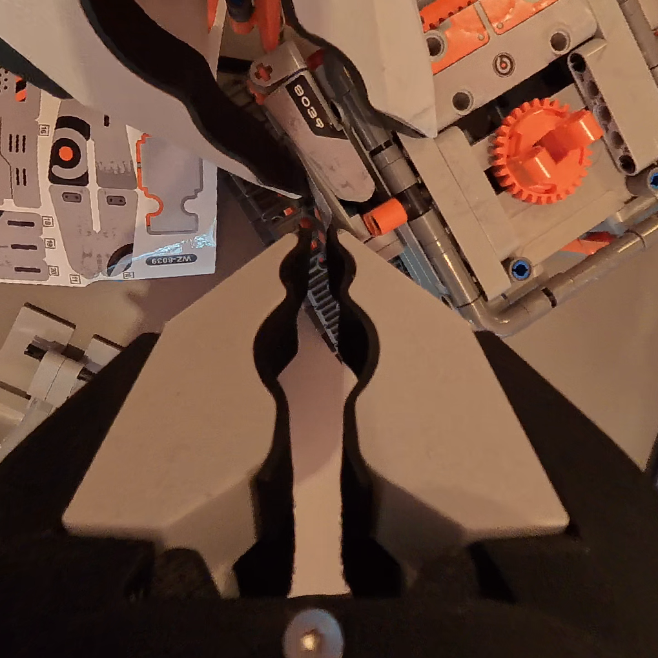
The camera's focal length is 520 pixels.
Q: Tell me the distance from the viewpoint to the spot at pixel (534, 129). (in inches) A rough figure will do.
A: 5 in
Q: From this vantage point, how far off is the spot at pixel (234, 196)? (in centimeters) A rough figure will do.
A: 22 cm
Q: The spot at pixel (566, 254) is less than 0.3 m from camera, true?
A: Yep
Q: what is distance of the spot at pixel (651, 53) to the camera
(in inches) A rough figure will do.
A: 5 in
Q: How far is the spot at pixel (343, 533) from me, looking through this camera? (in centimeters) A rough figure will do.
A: 28 cm
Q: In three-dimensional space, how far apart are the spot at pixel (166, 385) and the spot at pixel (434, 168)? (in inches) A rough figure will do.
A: 4 in
